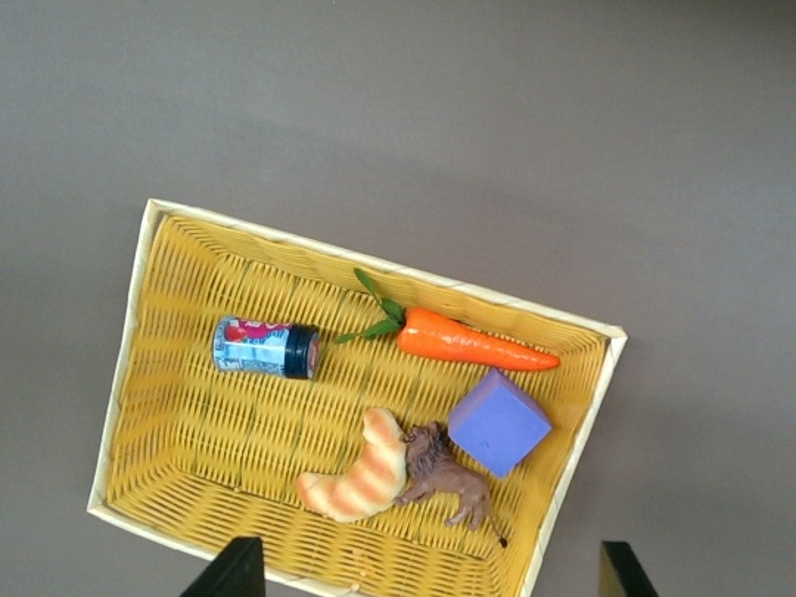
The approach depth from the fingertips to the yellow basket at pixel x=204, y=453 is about 0.361 metres.
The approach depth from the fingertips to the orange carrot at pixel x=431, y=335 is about 0.323 metres.
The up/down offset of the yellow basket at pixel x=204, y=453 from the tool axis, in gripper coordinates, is 0.083 metres down.
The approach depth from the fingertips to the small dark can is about 0.308 metres.
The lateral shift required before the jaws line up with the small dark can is 0.167 metres left.
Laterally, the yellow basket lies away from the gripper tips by 0.239 metres left.
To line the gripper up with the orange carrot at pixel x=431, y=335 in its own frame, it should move 0.023 metres left and 0.031 metres up.
